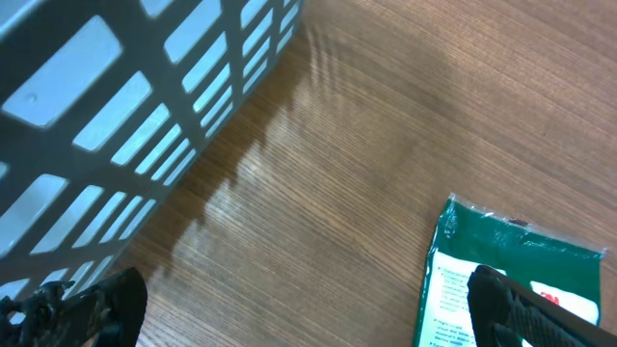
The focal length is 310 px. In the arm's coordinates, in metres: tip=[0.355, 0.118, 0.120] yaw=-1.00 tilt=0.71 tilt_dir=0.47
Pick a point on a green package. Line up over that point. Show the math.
Green package: at (521, 260)
Spot straight below the gripper: (291, 267)
Gap right in the image ≈ 0.175 m
Gap up in the image ≈ 0.006 m
Image right, in the arm's axes = (cos(yaw), sin(yaw)) = (cos(-1.00), sin(-1.00)) = (0.540, -0.841)
Image up, in the arm's axes = (-sin(yaw), cos(yaw)) = (0.841, 0.540)
Move = gap right · image right + gap up · image up = 0.175 · (0.540, -0.841) + 0.006 · (0.841, 0.540) = (0.100, -0.144) m
Goal = tip + move = (0.355, 0.118) + (0.100, -0.144) = (0.455, -0.026) m
Distance to move = √(0.100² + (-0.144)²) = 0.175 m
Lined up before the move (within 0.02 m)? 0.175 ≥ 0.02, so no
